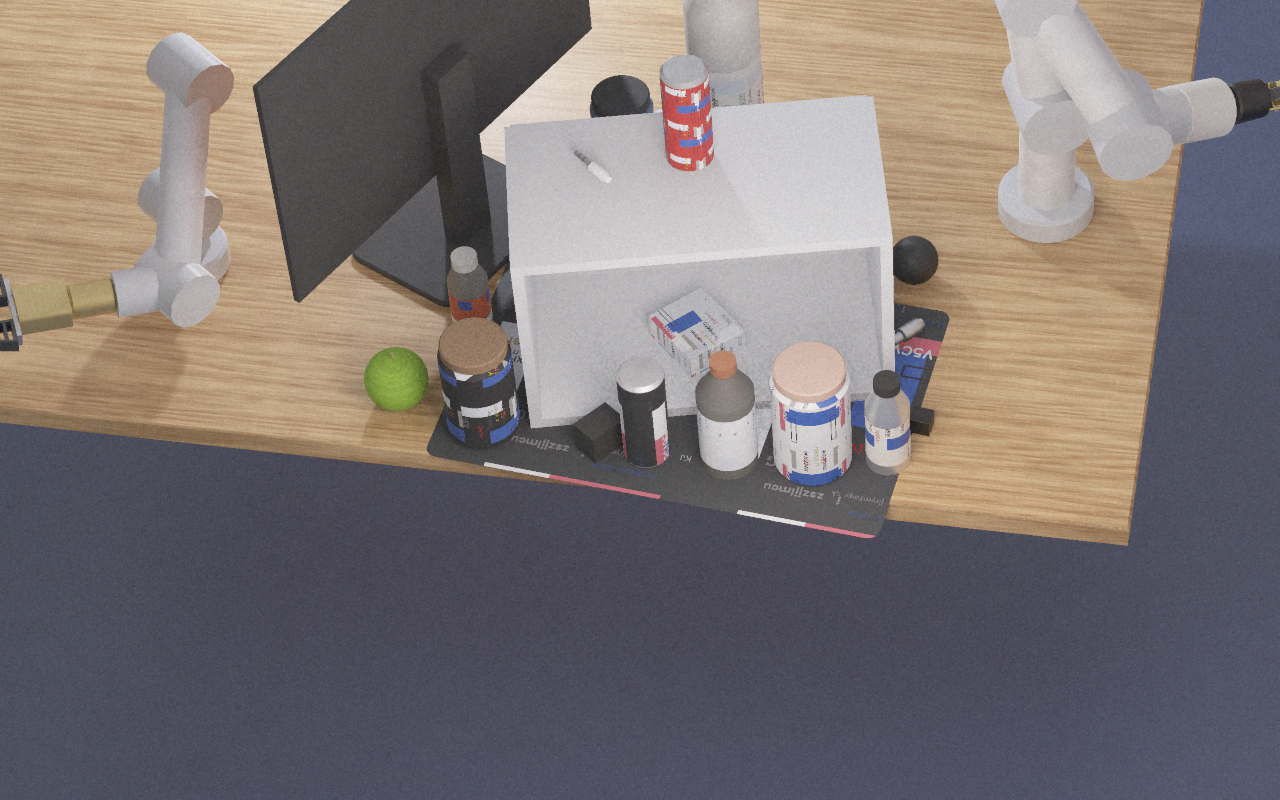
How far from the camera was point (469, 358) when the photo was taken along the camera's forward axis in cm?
407.9

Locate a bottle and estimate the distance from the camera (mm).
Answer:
(887,425), 4051 mm

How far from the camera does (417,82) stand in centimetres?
419.0

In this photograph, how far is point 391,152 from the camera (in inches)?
165.70

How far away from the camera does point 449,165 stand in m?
4.27

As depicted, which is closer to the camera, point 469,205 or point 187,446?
point 469,205

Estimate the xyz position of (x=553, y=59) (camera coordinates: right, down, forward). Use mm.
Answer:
(-103, -405, 4414)

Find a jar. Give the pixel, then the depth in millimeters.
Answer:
(478,383), 4087 millimeters

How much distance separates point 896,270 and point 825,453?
30.9 cm

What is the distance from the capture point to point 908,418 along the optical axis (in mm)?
4065

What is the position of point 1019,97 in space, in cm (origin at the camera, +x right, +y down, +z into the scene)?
(43.0, -34.3, 421.0)

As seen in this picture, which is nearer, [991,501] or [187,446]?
[991,501]

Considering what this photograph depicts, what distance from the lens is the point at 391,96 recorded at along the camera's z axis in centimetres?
415.8

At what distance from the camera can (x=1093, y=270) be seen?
14.106 feet

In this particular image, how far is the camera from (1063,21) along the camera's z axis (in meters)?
4.08

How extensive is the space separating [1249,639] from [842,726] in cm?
54.7

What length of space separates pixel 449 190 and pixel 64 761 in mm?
1030

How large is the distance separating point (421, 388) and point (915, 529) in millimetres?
1034
